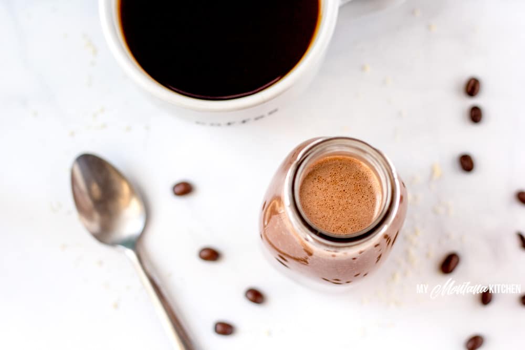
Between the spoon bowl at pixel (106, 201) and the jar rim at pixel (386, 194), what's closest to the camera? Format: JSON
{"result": "jar rim"}
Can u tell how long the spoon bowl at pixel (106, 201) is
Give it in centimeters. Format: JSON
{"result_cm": 5.8}
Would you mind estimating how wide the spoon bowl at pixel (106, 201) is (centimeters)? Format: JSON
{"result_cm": 3.3}
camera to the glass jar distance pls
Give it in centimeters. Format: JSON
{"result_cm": 35.5}
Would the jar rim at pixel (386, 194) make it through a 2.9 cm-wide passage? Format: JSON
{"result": false}
